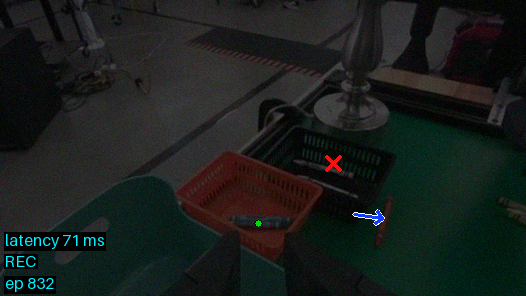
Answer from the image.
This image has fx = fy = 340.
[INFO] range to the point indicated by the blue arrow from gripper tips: 375 mm.
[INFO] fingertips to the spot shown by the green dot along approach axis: 300 mm.
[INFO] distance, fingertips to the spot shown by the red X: 428 mm.
